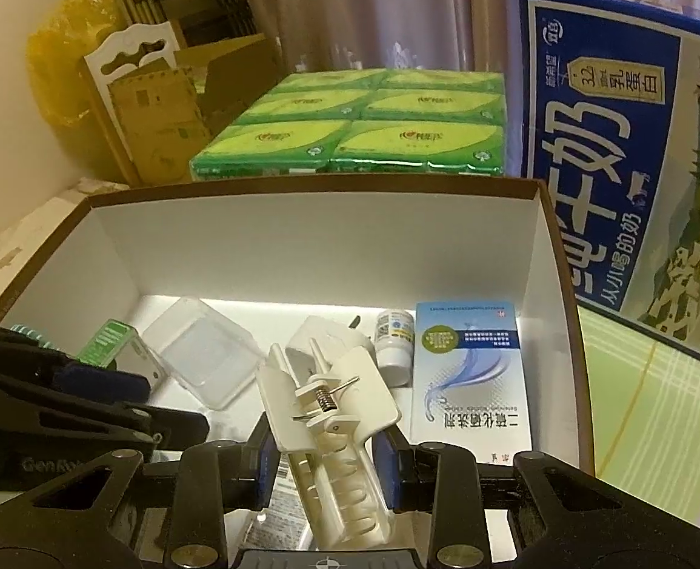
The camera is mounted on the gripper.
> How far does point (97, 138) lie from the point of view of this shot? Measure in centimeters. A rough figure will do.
approximately 121 centimetres
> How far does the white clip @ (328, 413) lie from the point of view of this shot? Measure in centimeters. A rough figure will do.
approximately 13 centimetres
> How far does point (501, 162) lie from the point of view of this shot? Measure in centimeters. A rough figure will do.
approximately 31 centimetres
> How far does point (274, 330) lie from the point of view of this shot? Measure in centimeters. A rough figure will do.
approximately 35 centimetres
